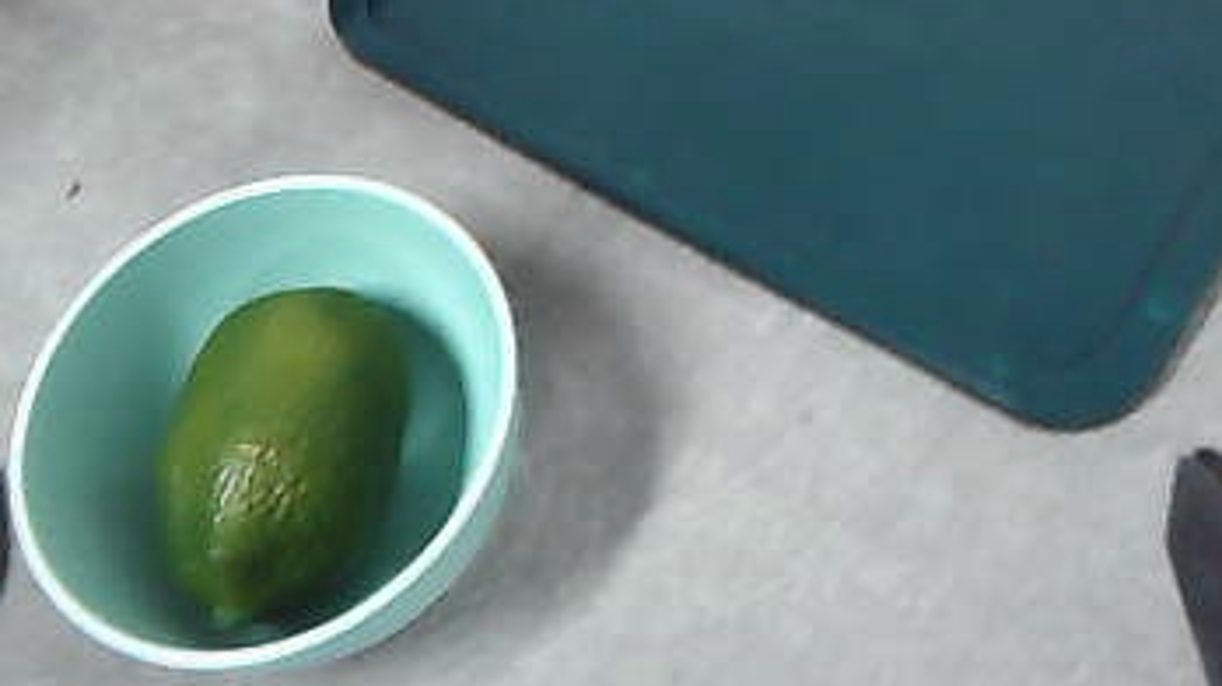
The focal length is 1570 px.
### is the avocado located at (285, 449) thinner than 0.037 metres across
no

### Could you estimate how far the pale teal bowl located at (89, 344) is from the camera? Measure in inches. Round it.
Somewhere near 15 inches.

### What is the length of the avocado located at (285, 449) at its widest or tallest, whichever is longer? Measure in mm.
Around 81 millimetres, longest side.

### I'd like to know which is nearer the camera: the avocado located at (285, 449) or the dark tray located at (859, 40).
The avocado is the nearer one.

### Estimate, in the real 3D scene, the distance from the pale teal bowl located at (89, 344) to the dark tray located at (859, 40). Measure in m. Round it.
approx 0.22 metres

